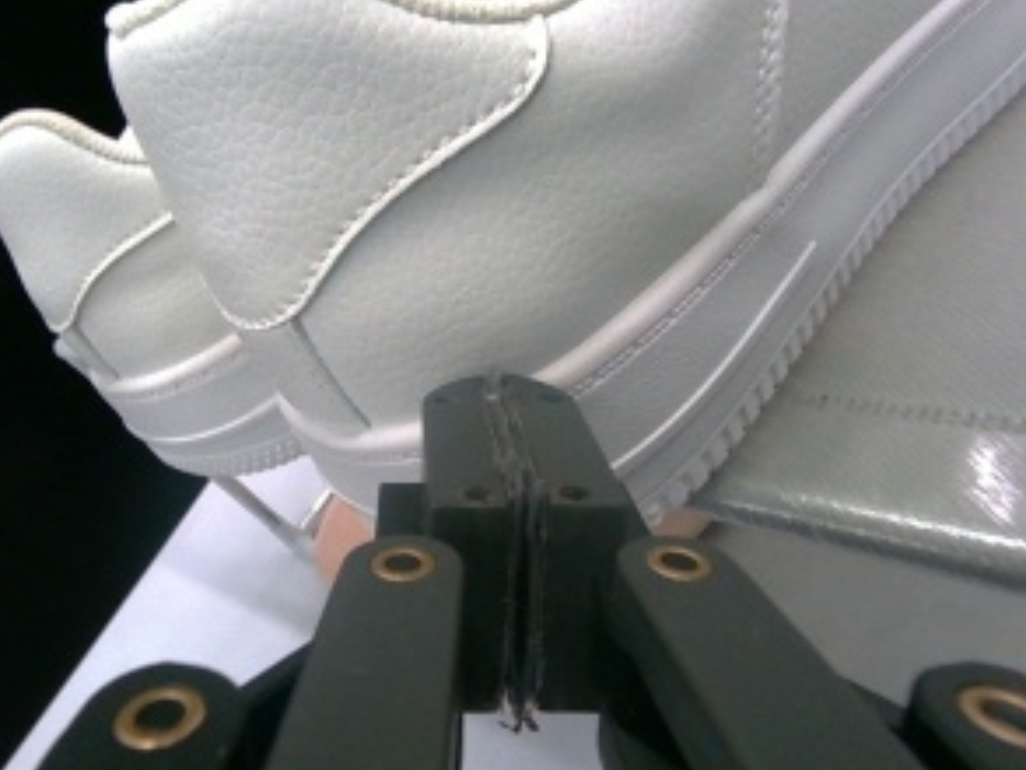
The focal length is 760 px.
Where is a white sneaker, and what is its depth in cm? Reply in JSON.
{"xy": [68, 190], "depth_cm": 15.7}
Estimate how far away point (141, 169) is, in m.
0.154
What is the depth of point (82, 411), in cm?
121.6
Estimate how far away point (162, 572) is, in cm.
53.4
